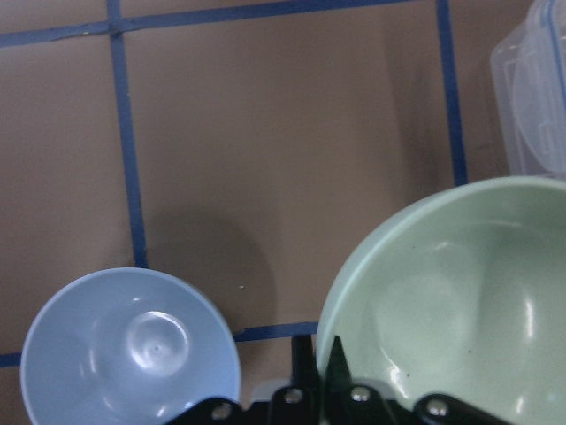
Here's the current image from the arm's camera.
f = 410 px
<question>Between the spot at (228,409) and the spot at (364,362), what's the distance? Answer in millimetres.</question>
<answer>93 millimetres.</answer>
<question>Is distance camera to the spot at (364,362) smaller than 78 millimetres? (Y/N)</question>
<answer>N.</answer>
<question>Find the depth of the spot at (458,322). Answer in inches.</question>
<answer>7.3 inches.</answer>
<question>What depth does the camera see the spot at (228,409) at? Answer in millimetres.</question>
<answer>106 millimetres.</answer>
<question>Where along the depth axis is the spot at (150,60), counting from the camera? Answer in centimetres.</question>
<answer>30.7 centimetres.</answer>
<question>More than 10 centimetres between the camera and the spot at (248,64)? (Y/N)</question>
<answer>Y.</answer>
